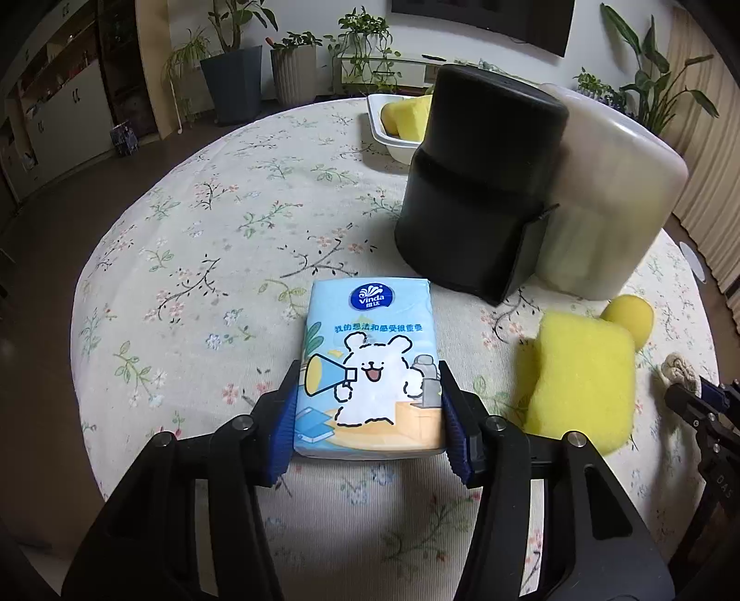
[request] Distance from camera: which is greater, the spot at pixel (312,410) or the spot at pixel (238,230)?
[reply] the spot at pixel (238,230)
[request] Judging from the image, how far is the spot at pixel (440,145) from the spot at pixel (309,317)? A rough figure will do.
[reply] 10 cm
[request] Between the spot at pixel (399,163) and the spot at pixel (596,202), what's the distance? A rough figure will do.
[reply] 18 cm
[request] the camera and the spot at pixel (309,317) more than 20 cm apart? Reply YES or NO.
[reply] NO
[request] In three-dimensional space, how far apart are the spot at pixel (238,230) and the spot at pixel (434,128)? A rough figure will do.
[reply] 14 cm
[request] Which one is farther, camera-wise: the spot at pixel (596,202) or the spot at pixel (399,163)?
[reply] the spot at pixel (399,163)
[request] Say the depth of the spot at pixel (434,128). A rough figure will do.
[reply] 12 cm
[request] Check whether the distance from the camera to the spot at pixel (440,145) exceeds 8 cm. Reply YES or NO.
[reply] YES
